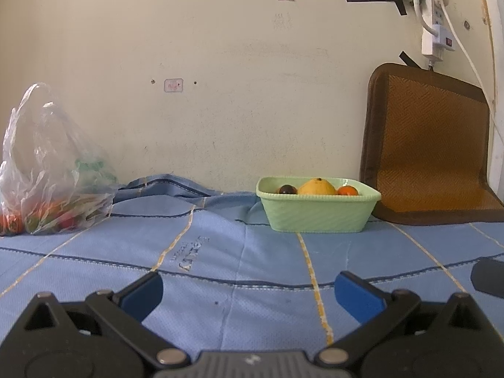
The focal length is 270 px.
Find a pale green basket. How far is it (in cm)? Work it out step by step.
Position in the image: (315, 211)
Opposite edges: (262, 203), (374, 206)
Size in pixels = sqrt((374 - 262)^2 + (206 - 203)^2) = 112 px
Real size ≈ 14.9 cm
Distance from the camera = focal length * real size / size in pixels = 270 * 14.9 / 112 = 35.9 cm
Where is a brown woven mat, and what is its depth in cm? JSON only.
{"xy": [426, 149], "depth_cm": 46.2}
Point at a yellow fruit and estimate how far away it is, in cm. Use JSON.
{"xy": [316, 186], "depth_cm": 38.0}
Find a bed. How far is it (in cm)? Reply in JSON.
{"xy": [253, 274], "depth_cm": 26.0}
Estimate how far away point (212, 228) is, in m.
0.363
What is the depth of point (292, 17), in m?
0.397
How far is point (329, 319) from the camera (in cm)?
19.5
